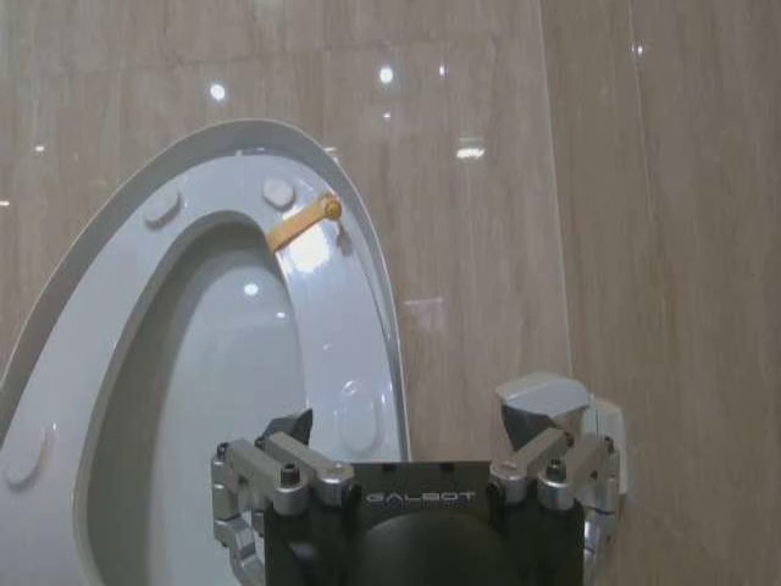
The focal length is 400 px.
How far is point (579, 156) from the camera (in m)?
0.626
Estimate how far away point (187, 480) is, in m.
0.392
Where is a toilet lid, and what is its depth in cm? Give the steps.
Pixel: (172, 336)
Edges: (15, 352), (398, 352)
Span in pixels = 398 - 15 = 383 px
Physical span ≈ 38.1 cm
Depth = focal length × physical span / span in pixels = 400 × 38.1 / 383 = 39.8 cm
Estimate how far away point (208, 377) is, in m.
0.420
